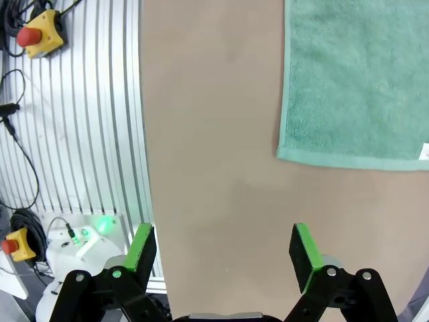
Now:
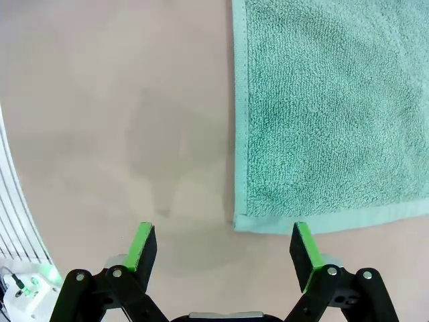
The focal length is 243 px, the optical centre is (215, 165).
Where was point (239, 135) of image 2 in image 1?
[283, 105]
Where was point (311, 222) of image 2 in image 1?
[317, 157]
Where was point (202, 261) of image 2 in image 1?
[257, 177]
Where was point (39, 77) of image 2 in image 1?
[179, 61]
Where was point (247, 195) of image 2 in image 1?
[285, 136]
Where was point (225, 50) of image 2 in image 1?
[280, 66]
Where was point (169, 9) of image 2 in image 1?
[256, 43]
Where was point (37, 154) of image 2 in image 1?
[168, 104]
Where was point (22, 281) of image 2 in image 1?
[74, 231]
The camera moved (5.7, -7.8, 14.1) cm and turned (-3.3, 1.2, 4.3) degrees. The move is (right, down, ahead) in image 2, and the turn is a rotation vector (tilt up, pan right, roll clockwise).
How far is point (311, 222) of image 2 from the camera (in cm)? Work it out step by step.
In image 1: (317, 157)
Lens distortion: too large to triangulate
Depth ≈ 16.3 cm
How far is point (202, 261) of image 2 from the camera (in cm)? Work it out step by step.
In image 1: (257, 177)
Lens distortion: too large to triangulate
Depth ≈ 17.2 cm
